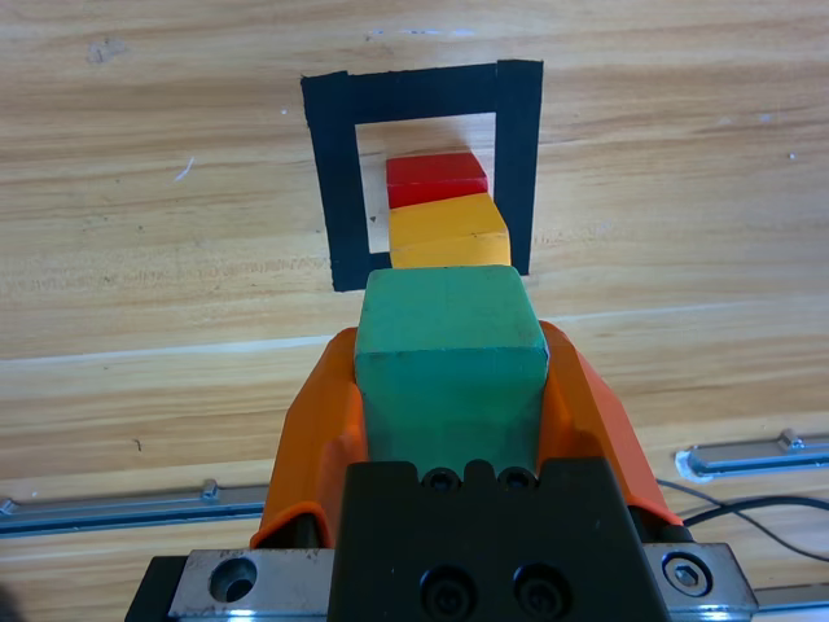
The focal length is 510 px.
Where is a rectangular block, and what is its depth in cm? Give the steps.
Pixel: (454, 232)
Edge pixels: (389, 232), (506, 229)
Span in the image = sqrt((506 - 389)^2 + (232 - 229)^2) = 117 px
True span: about 4.1 cm
Depth = focal length * true span / span in the image = 510 * 4.1 / 117 = 17.9 cm
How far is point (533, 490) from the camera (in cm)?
7.6
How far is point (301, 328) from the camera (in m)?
0.28
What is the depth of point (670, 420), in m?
0.33
